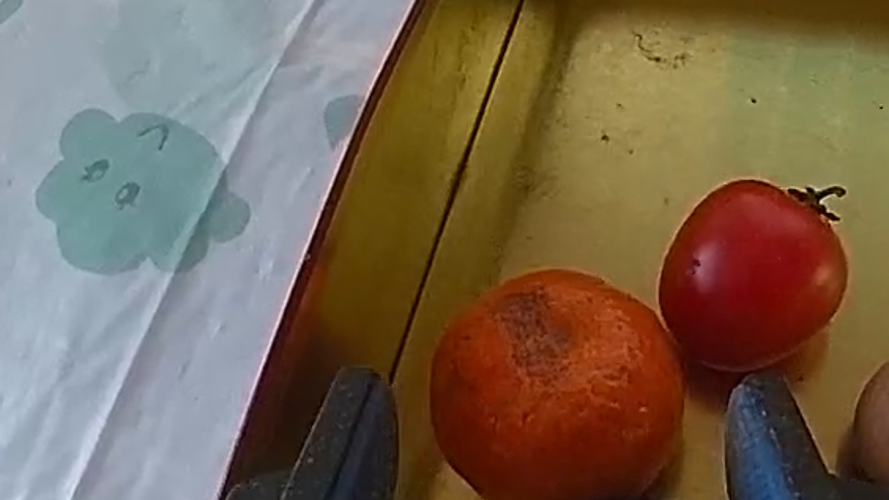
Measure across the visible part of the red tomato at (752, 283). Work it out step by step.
Real size: about 3.4 cm
Opposite edges: (658, 283), (848, 283)
Apparent size = 848 - 658 = 190 px
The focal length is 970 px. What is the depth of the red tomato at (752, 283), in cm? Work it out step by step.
Distance from the camera = focal length * real size / apparent size = 970 * 3.4 / 190 = 17.4 cm
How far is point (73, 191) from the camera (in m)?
0.223
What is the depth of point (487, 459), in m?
0.144
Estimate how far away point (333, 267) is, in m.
0.151
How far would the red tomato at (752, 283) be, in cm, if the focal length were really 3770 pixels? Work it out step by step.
Distance from the camera = focal length * real size / apparent size = 3770 * 3.4 / 190 = 67.5 cm
